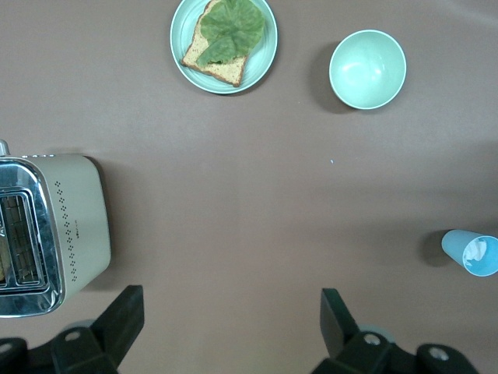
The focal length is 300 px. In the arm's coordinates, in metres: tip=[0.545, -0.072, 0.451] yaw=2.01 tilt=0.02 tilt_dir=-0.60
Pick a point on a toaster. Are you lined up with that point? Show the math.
Toaster: pixel (54, 227)
Going straight down, the gripper lands at: (251, 198)
Offset right in the picture ≈ -0.300 m
Offset up in the picture ≈ -0.020 m
Picture right, in the arm's axes = (cos(yaw), sin(yaw)) = (cos(2.01), sin(2.01)) = (-0.425, 0.905)
Picture up, in the arm's axes = (-sin(yaw), cos(yaw)) = (-0.905, -0.425)
Move = offset right × picture right + offset up × picture up = -0.300 × (-0.425, 0.905) + (-0.020) × (-0.905, -0.425) = (0.146, -0.263) m
Goal = tip + move = (0.545, -0.072) + (0.146, -0.263) = (0.691, -0.335) m
Length of the move = √(0.146² + (-0.263)²) = 0.301 m
Lined up (within 0.02 m)? 0.301 ≥ 0.02, so no
